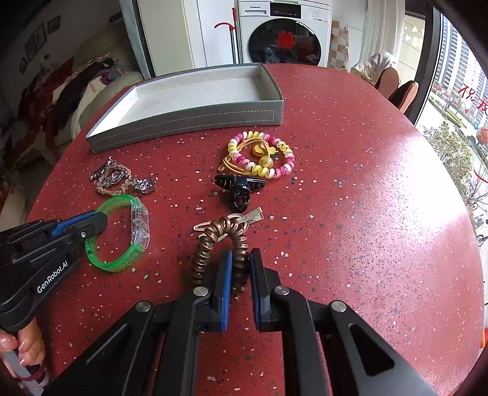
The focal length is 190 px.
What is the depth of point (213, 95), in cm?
27.7
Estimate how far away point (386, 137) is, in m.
0.205
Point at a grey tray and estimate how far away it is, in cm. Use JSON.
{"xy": [231, 95], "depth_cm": 27.1}
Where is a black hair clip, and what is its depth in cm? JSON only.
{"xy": [239, 187], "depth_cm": 14.4}
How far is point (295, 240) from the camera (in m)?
0.137
